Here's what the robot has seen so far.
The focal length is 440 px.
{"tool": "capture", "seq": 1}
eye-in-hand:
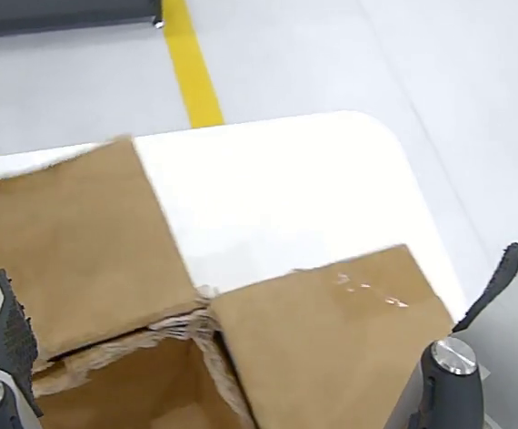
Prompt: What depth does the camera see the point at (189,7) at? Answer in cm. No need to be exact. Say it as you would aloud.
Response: one hundred thirty-four centimetres

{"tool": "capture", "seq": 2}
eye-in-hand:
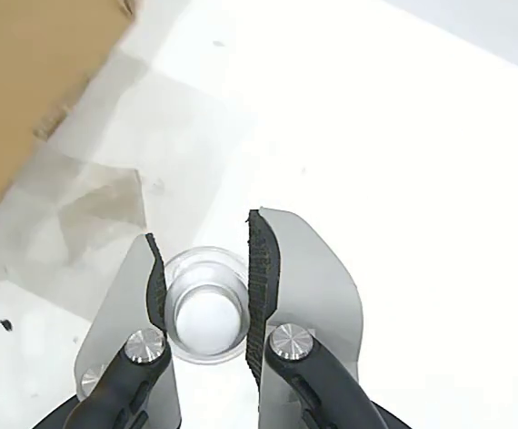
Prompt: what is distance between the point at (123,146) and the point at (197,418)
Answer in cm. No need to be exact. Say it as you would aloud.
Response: twenty-three centimetres

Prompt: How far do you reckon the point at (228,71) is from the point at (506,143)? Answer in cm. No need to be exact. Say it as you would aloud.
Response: twenty-nine centimetres

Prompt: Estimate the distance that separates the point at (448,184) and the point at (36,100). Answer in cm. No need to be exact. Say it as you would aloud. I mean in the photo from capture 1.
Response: one hundred fifteen centimetres

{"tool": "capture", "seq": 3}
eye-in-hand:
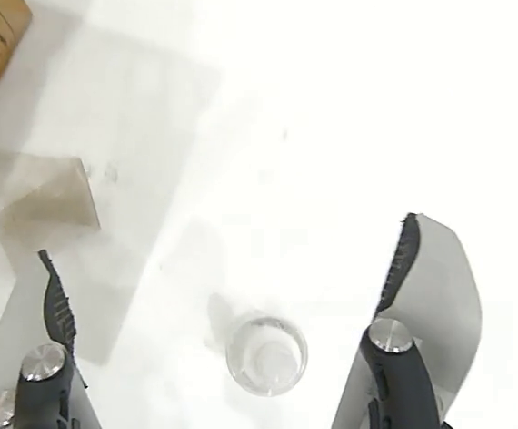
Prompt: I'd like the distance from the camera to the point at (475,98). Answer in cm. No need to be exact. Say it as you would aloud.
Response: thirty-four centimetres

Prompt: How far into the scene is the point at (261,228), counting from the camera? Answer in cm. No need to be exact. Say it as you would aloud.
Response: thirty-one centimetres

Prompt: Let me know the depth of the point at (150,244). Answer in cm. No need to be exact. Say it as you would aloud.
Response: thirty centimetres

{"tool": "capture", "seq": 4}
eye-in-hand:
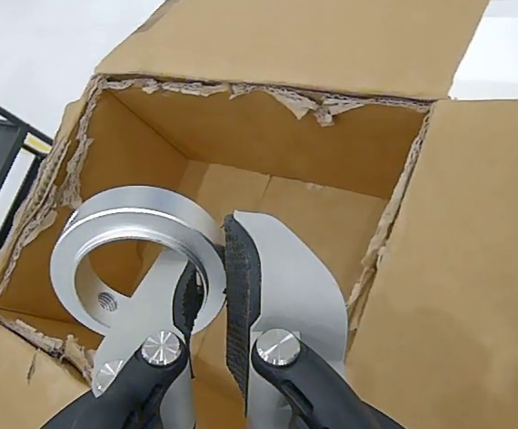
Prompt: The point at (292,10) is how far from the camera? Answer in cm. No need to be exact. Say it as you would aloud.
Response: thirty-four centimetres

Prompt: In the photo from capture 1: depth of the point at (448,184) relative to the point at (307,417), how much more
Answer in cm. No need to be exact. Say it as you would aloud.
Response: one hundred seven centimetres

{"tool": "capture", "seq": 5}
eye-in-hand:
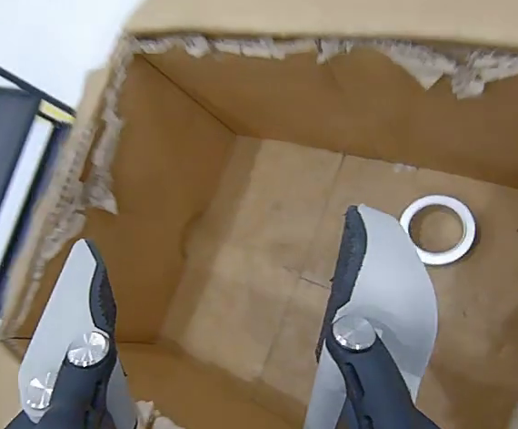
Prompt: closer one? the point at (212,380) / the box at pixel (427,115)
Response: the box at pixel (427,115)

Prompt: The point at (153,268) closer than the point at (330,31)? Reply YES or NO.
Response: NO

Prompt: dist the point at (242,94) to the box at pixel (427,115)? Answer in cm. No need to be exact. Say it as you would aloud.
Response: thirteen centimetres

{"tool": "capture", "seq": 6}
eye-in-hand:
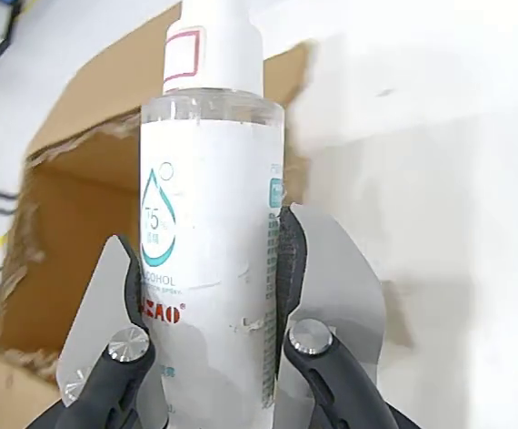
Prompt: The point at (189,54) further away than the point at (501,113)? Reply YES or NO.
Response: NO

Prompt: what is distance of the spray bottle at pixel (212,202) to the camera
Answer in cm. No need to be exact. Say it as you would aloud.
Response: ten centimetres

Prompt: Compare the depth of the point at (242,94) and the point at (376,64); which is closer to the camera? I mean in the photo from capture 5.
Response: the point at (376,64)

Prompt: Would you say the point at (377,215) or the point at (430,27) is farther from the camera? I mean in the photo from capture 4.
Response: the point at (377,215)

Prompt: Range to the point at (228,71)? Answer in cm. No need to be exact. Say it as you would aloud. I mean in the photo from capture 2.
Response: forty-three centimetres

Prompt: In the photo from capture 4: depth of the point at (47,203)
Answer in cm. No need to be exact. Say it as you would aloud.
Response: thirty-eight centimetres

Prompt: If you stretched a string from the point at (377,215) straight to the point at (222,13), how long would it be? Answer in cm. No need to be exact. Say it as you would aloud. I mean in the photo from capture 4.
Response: twenty-two centimetres

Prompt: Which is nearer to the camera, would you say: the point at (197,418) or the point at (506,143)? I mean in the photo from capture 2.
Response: the point at (197,418)

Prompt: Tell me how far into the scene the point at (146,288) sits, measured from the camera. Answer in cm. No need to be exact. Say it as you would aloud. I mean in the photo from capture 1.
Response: nineteen centimetres

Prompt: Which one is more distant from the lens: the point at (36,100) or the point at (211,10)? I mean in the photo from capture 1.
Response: the point at (211,10)

